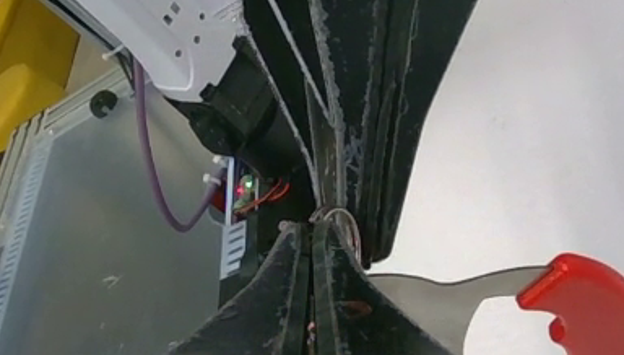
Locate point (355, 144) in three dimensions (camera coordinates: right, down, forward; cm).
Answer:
(1.0, -0.8, 16.0)

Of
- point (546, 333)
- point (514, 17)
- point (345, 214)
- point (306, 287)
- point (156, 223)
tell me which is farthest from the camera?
point (156, 223)

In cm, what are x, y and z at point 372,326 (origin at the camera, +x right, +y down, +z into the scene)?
(0.8, 1.9, 9.0)

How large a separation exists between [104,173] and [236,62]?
0.311 m

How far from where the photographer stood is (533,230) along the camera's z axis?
480 mm

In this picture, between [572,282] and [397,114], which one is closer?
[397,114]

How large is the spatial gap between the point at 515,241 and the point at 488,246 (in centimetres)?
2.0

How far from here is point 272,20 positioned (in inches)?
7.45

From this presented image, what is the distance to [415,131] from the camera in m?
0.162

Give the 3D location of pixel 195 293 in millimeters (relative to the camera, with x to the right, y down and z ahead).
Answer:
(-107, 106, 651)

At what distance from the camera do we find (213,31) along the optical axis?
58.4cm

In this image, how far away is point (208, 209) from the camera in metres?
0.706

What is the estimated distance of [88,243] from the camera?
2.643 feet

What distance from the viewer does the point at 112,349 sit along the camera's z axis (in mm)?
678

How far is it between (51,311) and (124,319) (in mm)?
131

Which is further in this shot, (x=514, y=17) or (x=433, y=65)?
(x=514, y=17)

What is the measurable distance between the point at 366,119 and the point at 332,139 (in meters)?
0.014

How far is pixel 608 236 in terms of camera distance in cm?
44.6

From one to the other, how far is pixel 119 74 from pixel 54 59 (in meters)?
2.106

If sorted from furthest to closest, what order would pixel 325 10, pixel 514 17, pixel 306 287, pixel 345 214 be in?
pixel 514 17 > pixel 345 214 > pixel 325 10 > pixel 306 287

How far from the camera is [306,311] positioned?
0.322ft

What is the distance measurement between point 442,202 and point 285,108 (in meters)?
0.366

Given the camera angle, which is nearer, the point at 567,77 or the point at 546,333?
the point at 546,333
